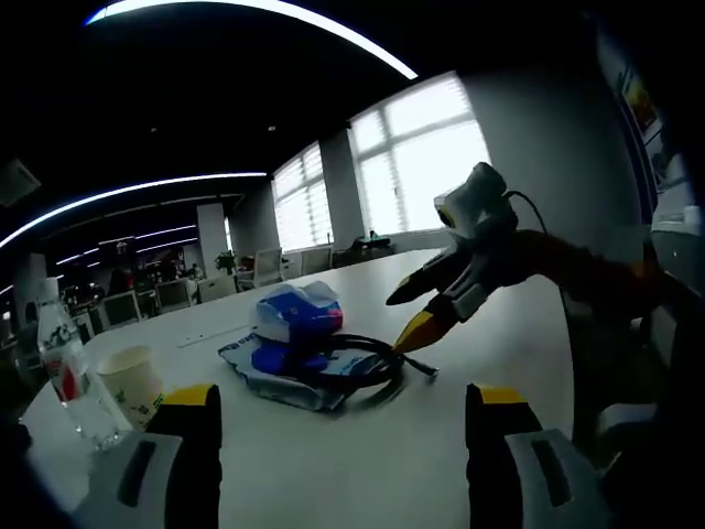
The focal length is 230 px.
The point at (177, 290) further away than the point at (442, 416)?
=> yes
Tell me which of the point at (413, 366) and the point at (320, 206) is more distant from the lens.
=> the point at (320, 206)
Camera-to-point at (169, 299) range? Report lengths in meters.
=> 1.94 m
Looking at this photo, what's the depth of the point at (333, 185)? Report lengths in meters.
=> 3.10 m
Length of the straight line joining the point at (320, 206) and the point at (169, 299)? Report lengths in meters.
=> 2.52 m
